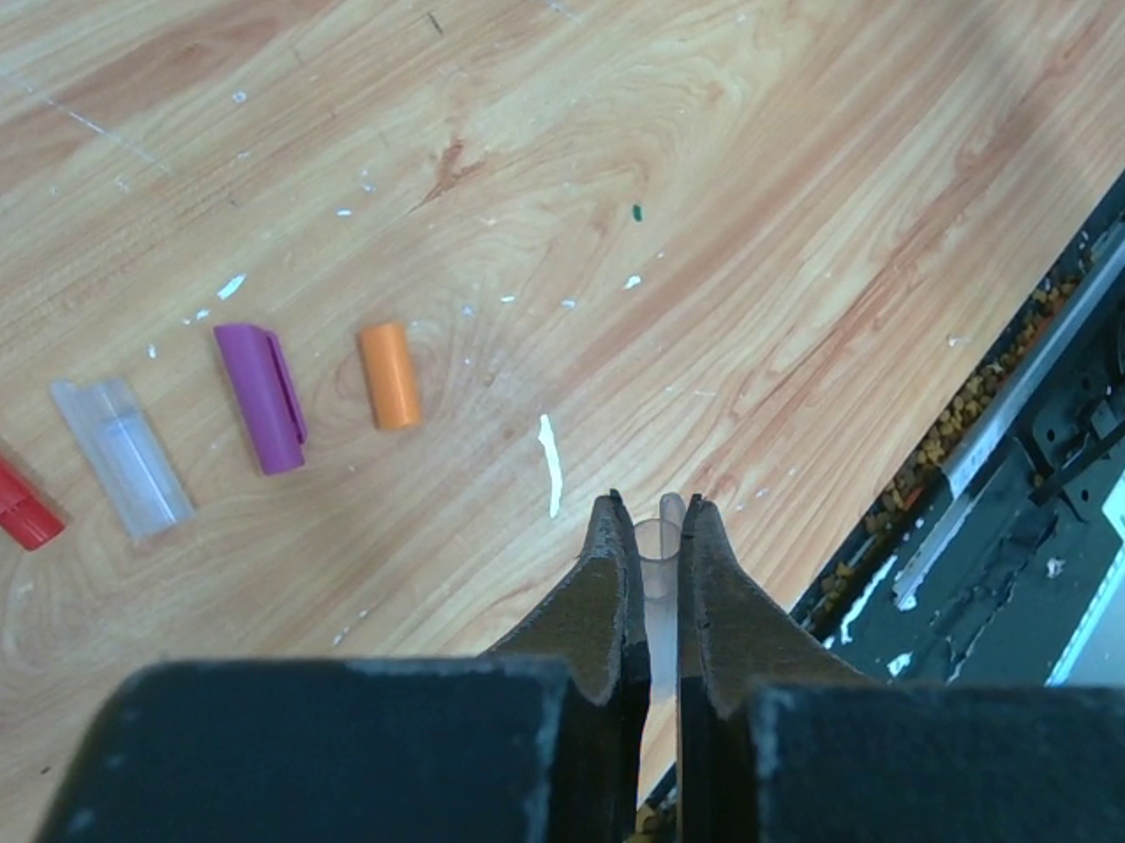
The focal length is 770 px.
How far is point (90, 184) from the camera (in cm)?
19.6
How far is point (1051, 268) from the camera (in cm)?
40.2
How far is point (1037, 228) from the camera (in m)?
0.388
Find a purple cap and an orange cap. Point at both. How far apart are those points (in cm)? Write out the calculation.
Purple cap: at (245, 344), depth ≈ 20.2 cm
Orange cap: at (381, 339), depth ≈ 22.1 cm
Offset in the image plane ≈ 3.0 cm
Depth offset = 22.1 − 20.2 = 1.9 cm
Straight-line distance = √(offset in the image plane² + depth offset²) = √(3.0² + 1.9²) = 3.6 cm
